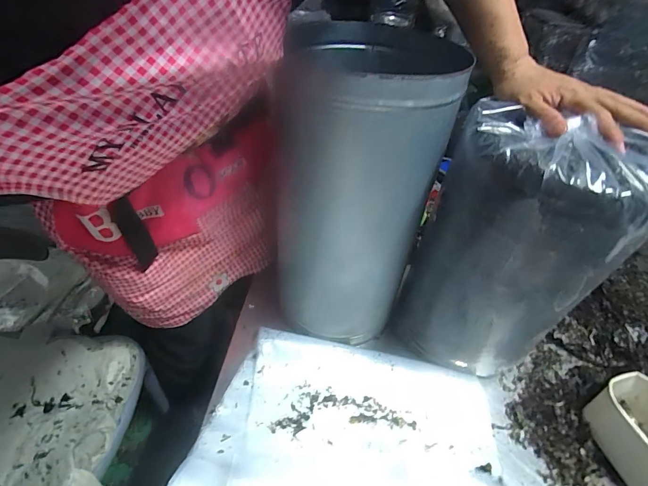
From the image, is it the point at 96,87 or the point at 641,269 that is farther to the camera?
the point at 641,269

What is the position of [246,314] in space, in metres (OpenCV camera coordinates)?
(-0.140, 0.130, 0.654)

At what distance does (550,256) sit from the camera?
1.260ft

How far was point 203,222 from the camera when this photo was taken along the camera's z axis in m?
0.563

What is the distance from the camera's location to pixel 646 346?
62.1cm

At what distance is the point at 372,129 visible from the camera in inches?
17.46

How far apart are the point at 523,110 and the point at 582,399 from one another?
0.469m

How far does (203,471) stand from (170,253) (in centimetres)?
31.9

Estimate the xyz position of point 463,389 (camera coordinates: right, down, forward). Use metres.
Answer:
(0.221, 0.232, 0.575)

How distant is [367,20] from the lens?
0.479 metres

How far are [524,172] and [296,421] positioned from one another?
1.419 feet

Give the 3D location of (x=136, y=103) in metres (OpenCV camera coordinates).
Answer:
(-0.132, -0.098, 0.254)

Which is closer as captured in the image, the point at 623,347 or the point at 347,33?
the point at 347,33

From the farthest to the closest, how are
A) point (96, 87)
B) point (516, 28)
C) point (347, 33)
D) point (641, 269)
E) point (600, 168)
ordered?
1. point (641, 269)
2. point (347, 33)
3. point (516, 28)
4. point (600, 168)
5. point (96, 87)

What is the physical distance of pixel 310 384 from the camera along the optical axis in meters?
0.557

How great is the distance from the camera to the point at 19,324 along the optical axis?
3.680 feet

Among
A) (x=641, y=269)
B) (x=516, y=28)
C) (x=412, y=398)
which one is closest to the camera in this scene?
(x=516, y=28)

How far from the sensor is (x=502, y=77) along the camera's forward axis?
0.409m

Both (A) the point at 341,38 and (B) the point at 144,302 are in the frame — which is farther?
(B) the point at 144,302

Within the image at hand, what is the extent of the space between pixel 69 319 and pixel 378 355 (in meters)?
1.060

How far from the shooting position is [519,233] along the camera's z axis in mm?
374

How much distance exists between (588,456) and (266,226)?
2.026 feet

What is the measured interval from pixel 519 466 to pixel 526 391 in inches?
4.78
